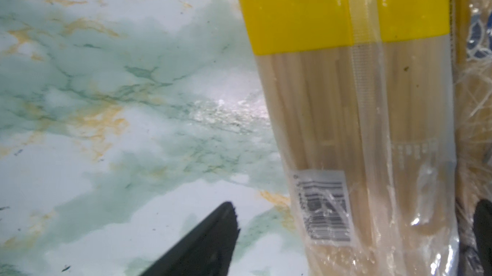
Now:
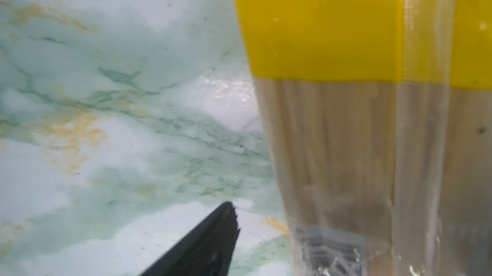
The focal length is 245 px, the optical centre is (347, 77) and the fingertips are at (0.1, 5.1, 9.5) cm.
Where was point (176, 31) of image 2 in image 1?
[186, 33]
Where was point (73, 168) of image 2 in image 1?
[98, 155]
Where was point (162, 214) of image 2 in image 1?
[172, 193]
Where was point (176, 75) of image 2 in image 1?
[186, 68]
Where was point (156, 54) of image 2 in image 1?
[170, 52]
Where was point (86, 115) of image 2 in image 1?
[113, 107]
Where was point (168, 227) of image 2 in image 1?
[177, 206]
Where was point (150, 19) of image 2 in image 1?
[167, 25]
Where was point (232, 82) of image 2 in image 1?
[230, 71]
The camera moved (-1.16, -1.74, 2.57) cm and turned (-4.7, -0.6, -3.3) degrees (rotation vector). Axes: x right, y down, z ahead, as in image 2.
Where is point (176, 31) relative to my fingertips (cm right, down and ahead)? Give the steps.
Match in image 1: (186, 33)
Lens distortion: small
Corrected for the turn = (186, 33) rotated by (4.7, 0.6, 3.3) degrees = (190, 3)
Parallax in y = 3 - 31 = -28 px
Pixels from centre = 3 - 77 = -74 px
Depth = (focal length · move down - pixels from centre · move ahead) / parallax = (245 · (-1.74) - (-74) · 2.57) / (-28) = (-426.3 - (-190.18)) / (-28) = -236.12 / (-28) = 8.4 cm
Right of the camera = (x - centre x) · depth / focal length = (176 - 347) · 8.4 / 245 = -5.9 cm
Down from the camera = (y - centre y) · depth / focal length = (31 - 77) · 8.4 / 245 = -1.6 cm
Offset = (right, down, depth) - fingertips = (-5.9, -1.6, 8.4) - (0.1, 5.1, 9.5) = (-6.0, -6.7, -1.1) cm
If I closed now, would that point be between the fingertips? no
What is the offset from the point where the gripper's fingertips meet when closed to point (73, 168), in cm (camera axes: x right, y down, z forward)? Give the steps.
Match in image 1: (98, 155)
Lens distortion: small
Corrected for the turn = (98, 155) rotated by (4.7, 0.6, 3.3) degrees = (105, 119)
Parallax in y = 119 - 168 = -49 px
Pixels from centre = 119 - 77 = 42 px
Depth = (focal length · move down - pixels from centre · move ahead) / parallax = (245 · (-1.74) - 42 · 2.57) / (-49) = (-426.3 - 107.94) / (-49) = -534.24 / (-49) = 10.9 cm
Right of the camera ≈ -12.3 cm
Down from the camera ≈ 3.8 cm
Offset = (right, down, depth) - fingertips = (-12.3, 3.8, 10.9) - (0.1, 5.1, 9.5) = (-12.4, -1.3, 1.4) cm
If I closed now, would that point be between the fingertips? no
